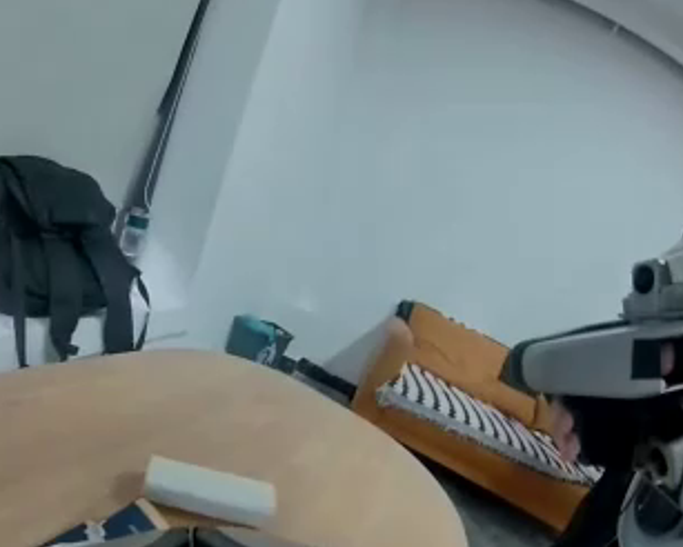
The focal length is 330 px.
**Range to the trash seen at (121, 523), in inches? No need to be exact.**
about 5 in

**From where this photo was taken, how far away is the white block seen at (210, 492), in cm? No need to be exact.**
about 18 cm

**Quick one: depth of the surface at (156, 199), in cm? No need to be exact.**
about 99 cm

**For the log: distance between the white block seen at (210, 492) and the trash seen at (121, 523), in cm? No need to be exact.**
about 7 cm

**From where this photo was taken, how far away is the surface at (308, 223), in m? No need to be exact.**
about 1.97 m

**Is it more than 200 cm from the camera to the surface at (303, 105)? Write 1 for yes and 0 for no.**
0

